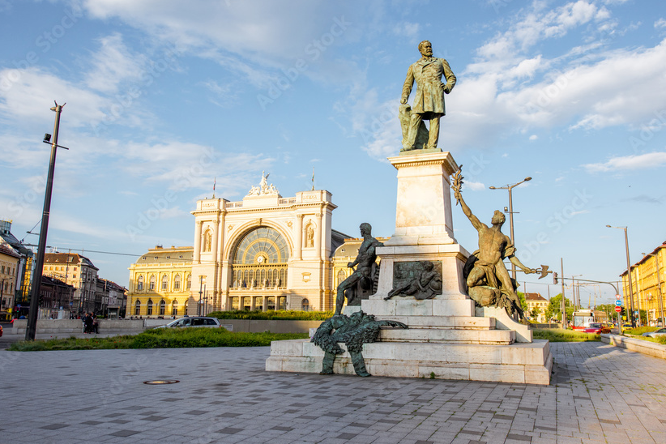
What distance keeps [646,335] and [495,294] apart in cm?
2354

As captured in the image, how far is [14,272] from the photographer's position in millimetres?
73434

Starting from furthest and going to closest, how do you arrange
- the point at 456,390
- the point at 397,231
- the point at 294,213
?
the point at 294,213 > the point at 397,231 > the point at 456,390

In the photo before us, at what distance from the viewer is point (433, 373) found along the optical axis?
9.14 m

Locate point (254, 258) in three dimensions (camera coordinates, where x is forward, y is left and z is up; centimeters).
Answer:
(8023, 1272, -598)

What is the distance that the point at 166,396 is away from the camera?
764cm

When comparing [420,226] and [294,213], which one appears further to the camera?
[294,213]

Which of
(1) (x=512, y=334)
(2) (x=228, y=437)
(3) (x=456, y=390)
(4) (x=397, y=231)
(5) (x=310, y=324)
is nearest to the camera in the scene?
(2) (x=228, y=437)

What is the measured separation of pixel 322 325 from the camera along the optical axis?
10663 millimetres

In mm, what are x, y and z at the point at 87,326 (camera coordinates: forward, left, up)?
(37828, 18439, -7859)

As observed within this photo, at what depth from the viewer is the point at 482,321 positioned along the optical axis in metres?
9.85

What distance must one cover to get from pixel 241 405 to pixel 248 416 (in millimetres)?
723

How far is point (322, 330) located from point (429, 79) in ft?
23.1

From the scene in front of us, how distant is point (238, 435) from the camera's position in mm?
5253

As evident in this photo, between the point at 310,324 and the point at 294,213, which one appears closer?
the point at 310,324

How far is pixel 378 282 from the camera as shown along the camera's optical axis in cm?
1158

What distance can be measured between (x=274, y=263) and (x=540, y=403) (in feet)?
237

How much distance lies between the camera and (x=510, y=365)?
346 inches

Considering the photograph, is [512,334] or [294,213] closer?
[512,334]

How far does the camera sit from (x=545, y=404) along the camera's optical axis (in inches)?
270

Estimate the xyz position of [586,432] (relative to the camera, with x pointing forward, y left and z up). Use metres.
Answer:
(5.39, -2.83, -2.35)

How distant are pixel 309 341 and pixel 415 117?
21.0 ft

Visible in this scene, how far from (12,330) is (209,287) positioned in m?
41.1
